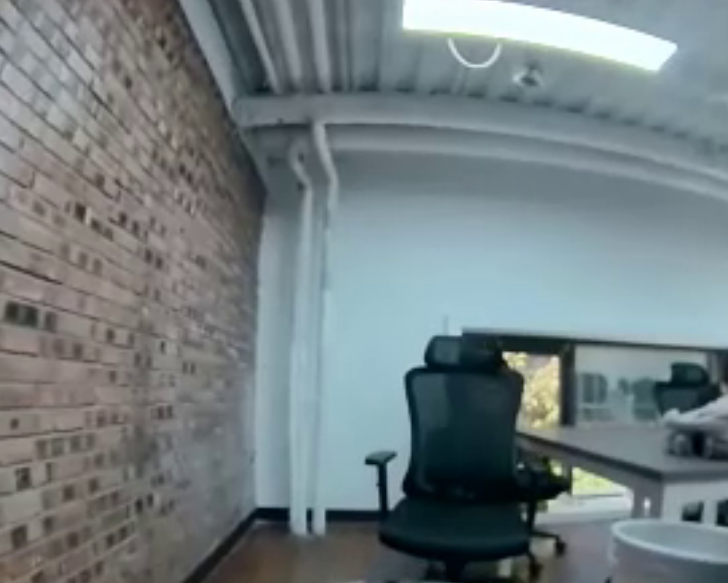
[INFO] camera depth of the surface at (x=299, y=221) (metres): 2.5
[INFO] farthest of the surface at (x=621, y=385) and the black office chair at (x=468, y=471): surface at (x=621, y=385)
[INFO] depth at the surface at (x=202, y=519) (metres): 1.5
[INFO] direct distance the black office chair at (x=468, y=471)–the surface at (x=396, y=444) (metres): 0.9
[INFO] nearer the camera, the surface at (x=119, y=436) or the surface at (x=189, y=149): surface at (x=119, y=436)
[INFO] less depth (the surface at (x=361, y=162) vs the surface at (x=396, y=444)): surface at (x=396, y=444)
